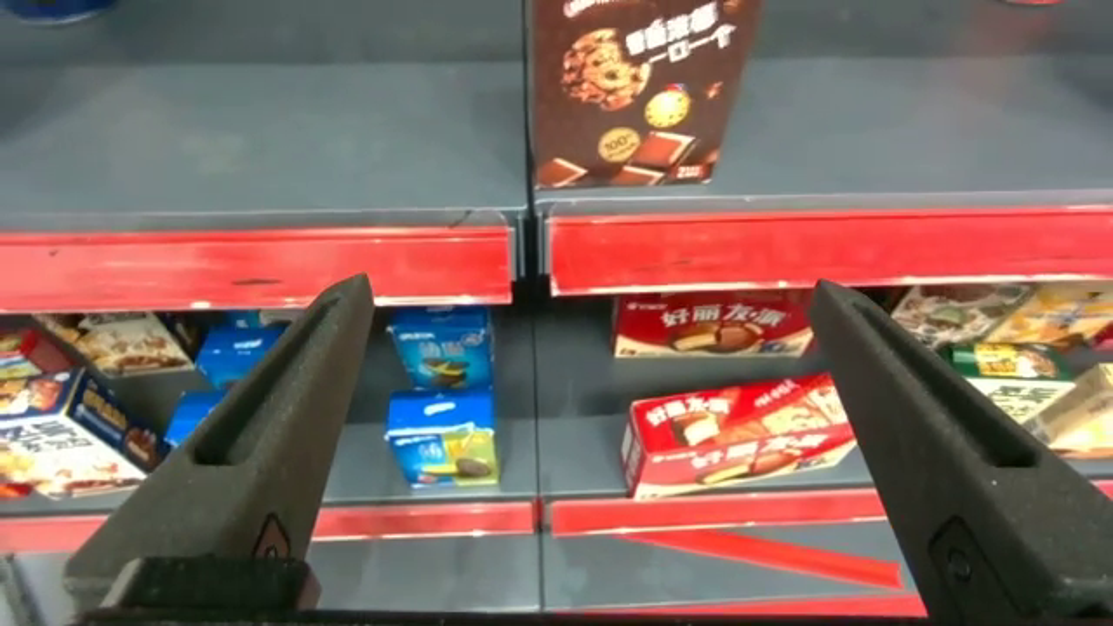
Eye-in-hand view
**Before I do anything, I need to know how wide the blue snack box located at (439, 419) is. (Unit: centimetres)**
About 9.4 centimetres.

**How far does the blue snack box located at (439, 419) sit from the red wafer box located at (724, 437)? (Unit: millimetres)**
My estimate is 258 millimetres.

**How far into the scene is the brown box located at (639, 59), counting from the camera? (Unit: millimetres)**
226 millimetres from the camera.

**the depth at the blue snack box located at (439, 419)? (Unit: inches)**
I'd say 20.1 inches.

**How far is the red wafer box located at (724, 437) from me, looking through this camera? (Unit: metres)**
It's 0.515 metres away.

